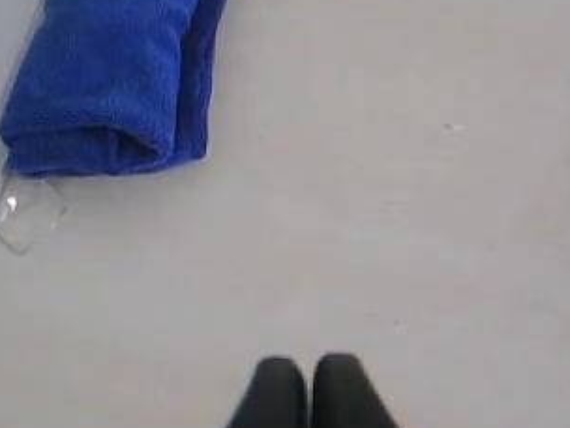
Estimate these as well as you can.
line length the spot at pixel (274, 94) to the blue cloth at (120, 23) ... 7.8 cm
the spot at pixel (503, 128)–the spot at pixel (227, 117) distance ... 12.9 cm
the spot at pixel (330, 243) ↔ the spot at pixel (205, 235) distance ... 5.5 cm
